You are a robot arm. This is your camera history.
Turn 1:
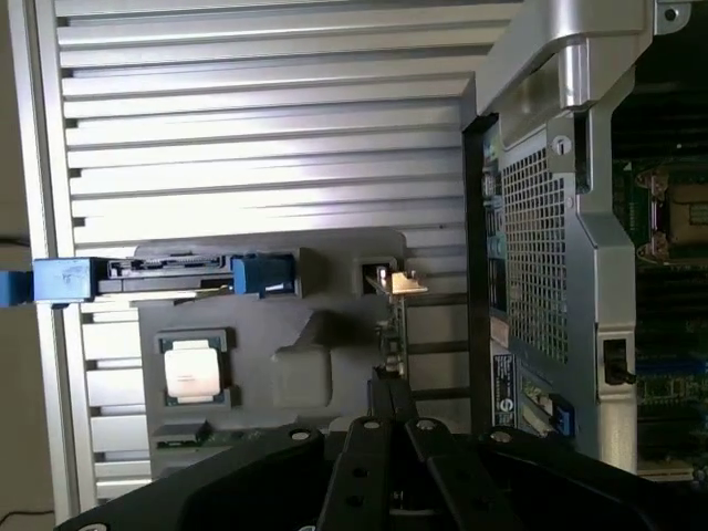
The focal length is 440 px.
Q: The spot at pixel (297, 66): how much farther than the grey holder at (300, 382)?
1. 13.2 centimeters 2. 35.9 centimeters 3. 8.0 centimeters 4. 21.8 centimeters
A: 1. 13.2 centimeters
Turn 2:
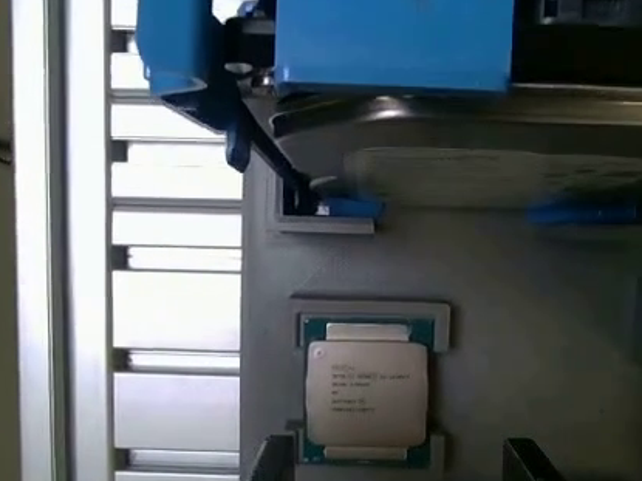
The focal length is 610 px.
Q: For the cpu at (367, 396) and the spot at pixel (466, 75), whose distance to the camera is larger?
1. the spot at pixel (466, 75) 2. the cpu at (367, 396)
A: 2. the cpu at (367, 396)
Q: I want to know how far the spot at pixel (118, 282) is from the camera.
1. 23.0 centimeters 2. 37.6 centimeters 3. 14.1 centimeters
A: 1. 23.0 centimeters
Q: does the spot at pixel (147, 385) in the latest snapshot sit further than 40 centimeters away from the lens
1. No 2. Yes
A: 1. No
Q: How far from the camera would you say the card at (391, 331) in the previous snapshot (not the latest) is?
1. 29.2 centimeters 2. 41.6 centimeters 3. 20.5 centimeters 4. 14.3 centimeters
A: 1. 29.2 centimeters
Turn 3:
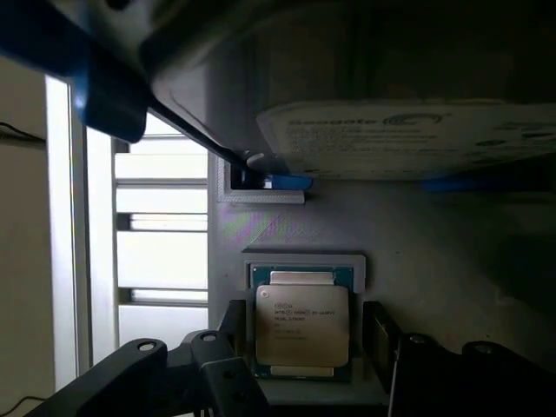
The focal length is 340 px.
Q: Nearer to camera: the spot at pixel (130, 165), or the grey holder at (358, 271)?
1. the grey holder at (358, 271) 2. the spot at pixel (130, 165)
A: 1. the grey holder at (358, 271)
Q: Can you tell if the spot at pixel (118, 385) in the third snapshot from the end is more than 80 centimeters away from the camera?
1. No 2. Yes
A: 1. No
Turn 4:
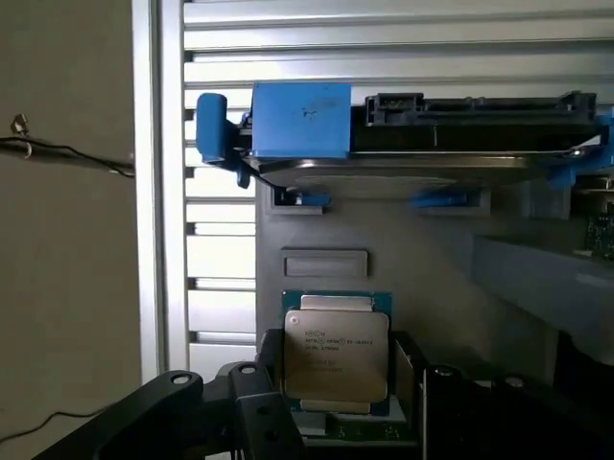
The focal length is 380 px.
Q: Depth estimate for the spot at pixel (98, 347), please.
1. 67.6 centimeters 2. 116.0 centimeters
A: 2. 116.0 centimeters
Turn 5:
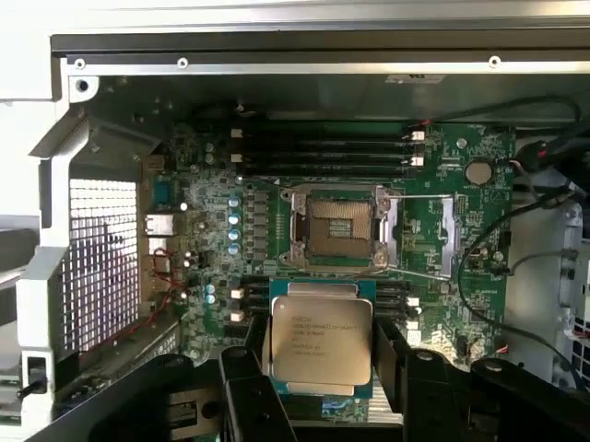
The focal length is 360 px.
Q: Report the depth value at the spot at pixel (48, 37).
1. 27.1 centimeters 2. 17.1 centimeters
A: 2. 17.1 centimeters
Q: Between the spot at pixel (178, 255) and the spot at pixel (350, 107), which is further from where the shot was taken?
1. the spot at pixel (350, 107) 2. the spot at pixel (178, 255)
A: 2. the spot at pixel (178, 255)
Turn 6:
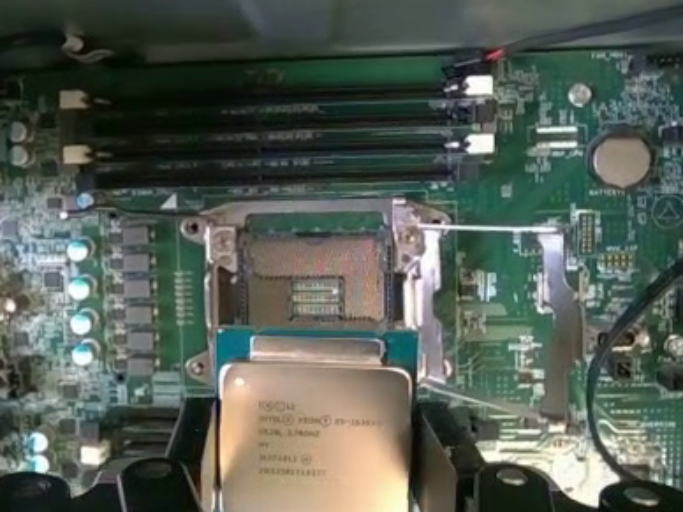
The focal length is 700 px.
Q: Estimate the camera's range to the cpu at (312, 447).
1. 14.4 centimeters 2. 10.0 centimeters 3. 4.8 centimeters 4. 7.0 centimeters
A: 1. 14.4 centimeters
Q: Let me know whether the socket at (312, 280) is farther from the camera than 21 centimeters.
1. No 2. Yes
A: 2. Yes
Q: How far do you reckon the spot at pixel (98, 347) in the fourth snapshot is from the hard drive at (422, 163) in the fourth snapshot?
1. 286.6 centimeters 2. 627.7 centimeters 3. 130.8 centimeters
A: 3. 130.8 centimeters
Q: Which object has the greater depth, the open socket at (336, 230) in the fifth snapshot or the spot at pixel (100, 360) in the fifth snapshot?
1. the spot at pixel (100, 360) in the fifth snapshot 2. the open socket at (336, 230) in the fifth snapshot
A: 2. the open socket at (336, 230) in the fifth snapshot
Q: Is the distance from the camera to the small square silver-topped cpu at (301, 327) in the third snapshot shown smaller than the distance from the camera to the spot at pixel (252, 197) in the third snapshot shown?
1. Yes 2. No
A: 2. No
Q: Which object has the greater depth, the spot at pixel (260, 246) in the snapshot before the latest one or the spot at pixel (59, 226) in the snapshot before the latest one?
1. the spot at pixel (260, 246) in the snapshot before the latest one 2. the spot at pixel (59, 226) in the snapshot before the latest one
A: 1. the spot at pixel (260, 246) in the snapshot before the latest one
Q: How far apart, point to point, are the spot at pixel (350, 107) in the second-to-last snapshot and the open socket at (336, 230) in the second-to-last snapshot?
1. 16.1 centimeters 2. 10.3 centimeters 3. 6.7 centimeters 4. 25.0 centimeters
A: 2. 10.3 centimeters
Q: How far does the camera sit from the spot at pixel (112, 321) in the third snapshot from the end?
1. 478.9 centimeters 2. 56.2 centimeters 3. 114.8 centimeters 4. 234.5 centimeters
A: 3. 114.8 centimeters
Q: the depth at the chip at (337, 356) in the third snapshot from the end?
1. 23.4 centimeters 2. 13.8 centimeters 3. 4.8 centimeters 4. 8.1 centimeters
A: 2. 13.8 centimeters
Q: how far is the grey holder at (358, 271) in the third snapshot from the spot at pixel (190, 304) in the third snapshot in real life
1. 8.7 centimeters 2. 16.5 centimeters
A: 1. 8.7 centimeters
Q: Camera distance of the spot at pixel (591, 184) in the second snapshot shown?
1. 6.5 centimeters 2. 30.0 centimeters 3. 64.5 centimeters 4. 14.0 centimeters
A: 4. 14.0 centimeters
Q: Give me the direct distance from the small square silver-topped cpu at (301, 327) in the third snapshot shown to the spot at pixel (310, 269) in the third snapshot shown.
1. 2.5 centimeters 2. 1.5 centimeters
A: 1. 2.5 centimeters
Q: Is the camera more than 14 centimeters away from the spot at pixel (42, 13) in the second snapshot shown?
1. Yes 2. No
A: 1. Yes
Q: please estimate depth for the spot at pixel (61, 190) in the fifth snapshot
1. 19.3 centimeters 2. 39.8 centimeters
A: 1. 19.3 centimeters
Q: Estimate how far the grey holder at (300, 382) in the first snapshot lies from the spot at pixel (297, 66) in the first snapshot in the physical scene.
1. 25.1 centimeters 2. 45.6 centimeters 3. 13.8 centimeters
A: 1. 25.1 centimeters
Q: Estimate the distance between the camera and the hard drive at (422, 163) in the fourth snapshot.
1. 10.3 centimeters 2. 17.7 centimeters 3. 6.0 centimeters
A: 1. 10.3 centimeters
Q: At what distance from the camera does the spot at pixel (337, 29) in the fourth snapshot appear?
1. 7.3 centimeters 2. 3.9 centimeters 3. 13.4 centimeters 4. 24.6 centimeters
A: 4. 24.6 centimeters
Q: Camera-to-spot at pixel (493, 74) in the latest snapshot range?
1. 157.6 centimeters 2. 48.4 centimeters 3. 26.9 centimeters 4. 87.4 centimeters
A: 3. 26.9 centimeters
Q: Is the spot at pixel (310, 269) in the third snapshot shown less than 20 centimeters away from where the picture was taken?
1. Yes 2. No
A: 1. Yes
